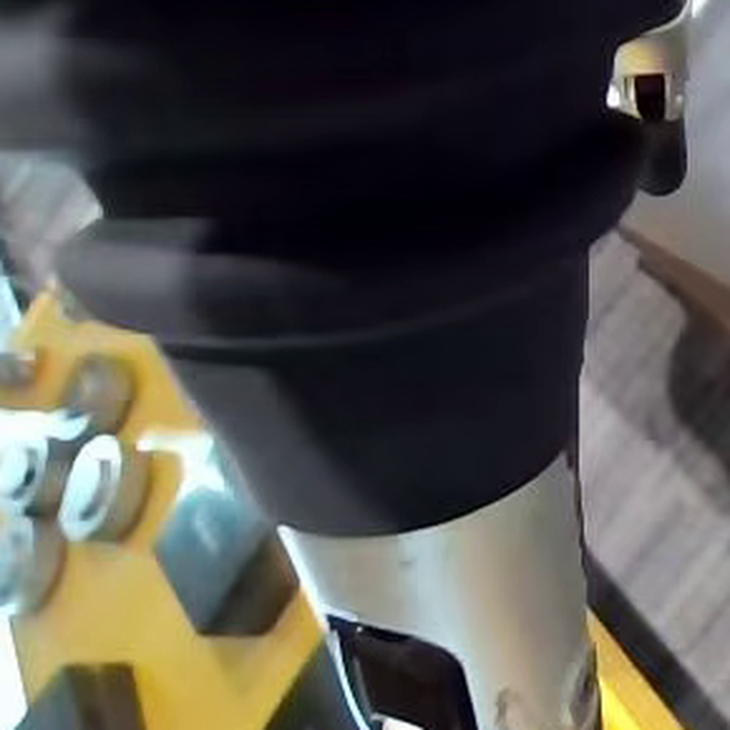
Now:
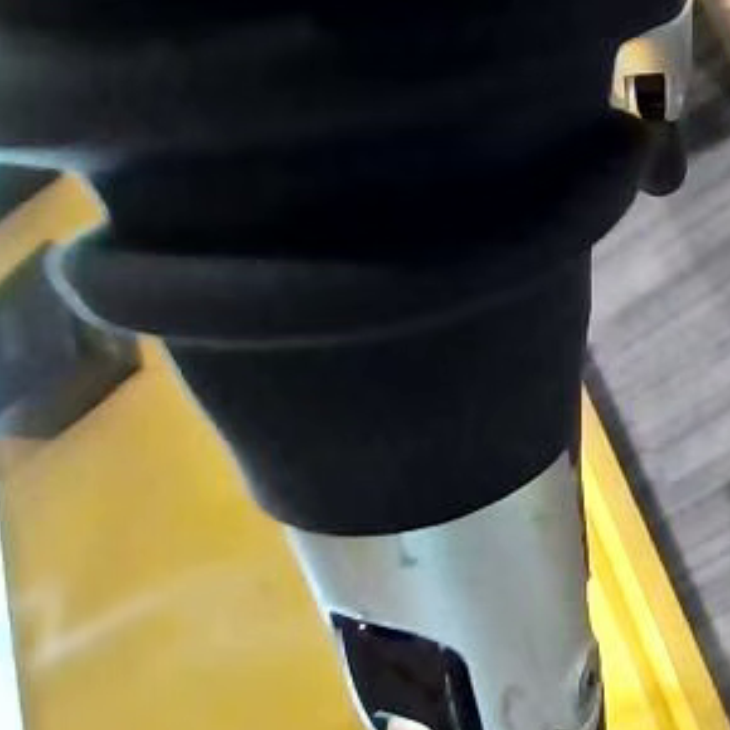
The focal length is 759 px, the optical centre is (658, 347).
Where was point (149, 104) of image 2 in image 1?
on the gripper
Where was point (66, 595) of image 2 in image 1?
out of view
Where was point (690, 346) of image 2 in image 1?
out of view
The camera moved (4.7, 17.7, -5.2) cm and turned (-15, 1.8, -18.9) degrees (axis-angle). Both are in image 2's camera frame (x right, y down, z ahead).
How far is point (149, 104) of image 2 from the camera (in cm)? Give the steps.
In image 1: it moves with the camera, so can't triangulate
Depth ~ 4.7 cm
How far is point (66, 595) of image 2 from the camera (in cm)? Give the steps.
In image 1: out of view, so can't triangulate
Depth ~ 55.2 cm
